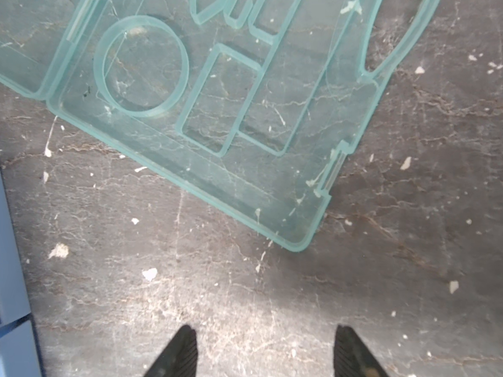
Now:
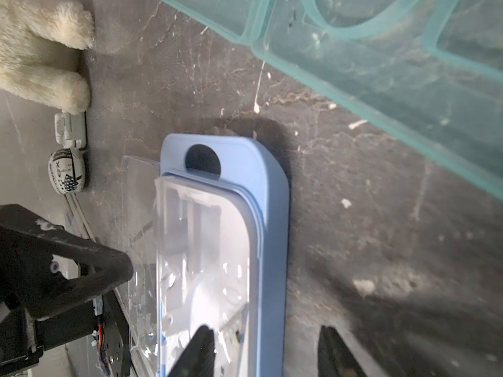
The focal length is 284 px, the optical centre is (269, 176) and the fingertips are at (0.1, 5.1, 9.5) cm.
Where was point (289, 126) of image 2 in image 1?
[85, 169]
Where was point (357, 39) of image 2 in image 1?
[138, 117]
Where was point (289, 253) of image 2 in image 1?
[89, 268]
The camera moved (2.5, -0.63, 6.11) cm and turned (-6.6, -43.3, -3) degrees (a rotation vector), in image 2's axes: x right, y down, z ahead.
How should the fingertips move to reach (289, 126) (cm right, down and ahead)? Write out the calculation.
Match in image 1: (85, 169)
Lens distortion: small
Without the rotation = (85, 169) rotated by (6.6, 43.3, 3) degrees = (322, 135)
Parallax in x = 322 − 289 = 33 px
Pixels from centre = 322 − 269 = 53 px
Depth = (focal length × move right − pixels from centre × move ahead) ÷ parallax = (284 × 2.5 − 53 × 6.11) ÷ 33 = (710 − 323.83) ÷ 33 = 386.17 ÷ 33 = 11.7 cm
Right of the camera ≈ 0.8 cm
Down from the camera ≈ -1.9 cm
Offset = (right, down, depth) − fingertips = (0.8, -1.9, 11.7) − (0.1, 5.1, 9.5) = (0.7, -7.0, 2.2) cm
Between the fingers? no
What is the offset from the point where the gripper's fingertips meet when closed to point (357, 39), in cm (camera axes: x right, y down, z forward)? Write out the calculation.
Match in image 1: (138, 117)
Lens distortion: small
Without the rotation = (138, 117) rotated by (6.6, 43.3, 3) degrees = (368, 83)
Parallax in y = 83 − 39 = 44 px
Pixels from centre = 83 − 176 = -93 px
Depth = (focal length × move down − pixels from centre × move ahead) ÷ parallax = (284 × (-0.63) − (-93) × 6.11) ÷ 44 = (-178.92 − (-568.23)) ÷ 44 = 389.31 ÷ 44 = 8.8 cm
Right of the camera ≈ 2.8 cm
Down from the camera ≈ -4.0 cm
Offset = (right, down, depth) − fingertips = (2.8, -4.0, 8.8) − (0.1, 5.1, 9.5) = (2.7, -9.1, -0.7) cm
Between the fingers? no
